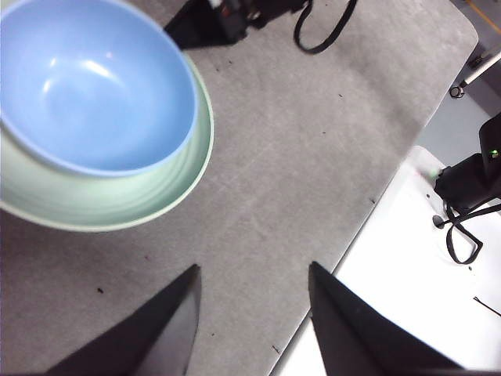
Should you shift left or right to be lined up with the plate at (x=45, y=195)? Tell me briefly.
The plate at (x=45, y=195) lies to the gripper's left.
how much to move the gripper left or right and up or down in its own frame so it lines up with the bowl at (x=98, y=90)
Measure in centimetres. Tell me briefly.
It's 13.2 cm to the left and 4.3 cm up.
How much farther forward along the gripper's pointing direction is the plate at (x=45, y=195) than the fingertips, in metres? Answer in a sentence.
In the gripper's forward direction, the gap from the tips to the plate at (x=45, y=195) measures 0.132 m.
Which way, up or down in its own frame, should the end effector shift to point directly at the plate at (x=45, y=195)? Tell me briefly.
It's down.
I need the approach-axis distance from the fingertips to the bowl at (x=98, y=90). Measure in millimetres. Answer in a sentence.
The fingertips would draw level with the bowl at (x=98, y=90) after a forward move of 200 mm.
